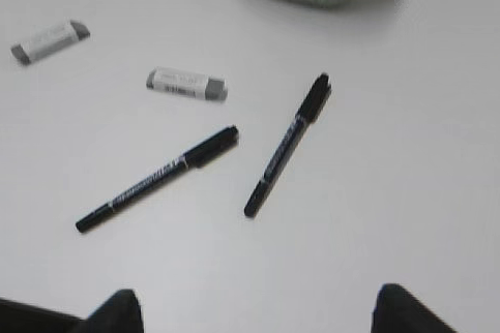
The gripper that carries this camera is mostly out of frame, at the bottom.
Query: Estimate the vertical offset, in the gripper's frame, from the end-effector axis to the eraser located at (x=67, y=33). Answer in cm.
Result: up 3.9
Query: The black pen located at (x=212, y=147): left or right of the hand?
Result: left
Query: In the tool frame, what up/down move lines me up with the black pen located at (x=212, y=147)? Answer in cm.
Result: down 3.5
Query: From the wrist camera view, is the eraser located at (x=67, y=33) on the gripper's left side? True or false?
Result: true
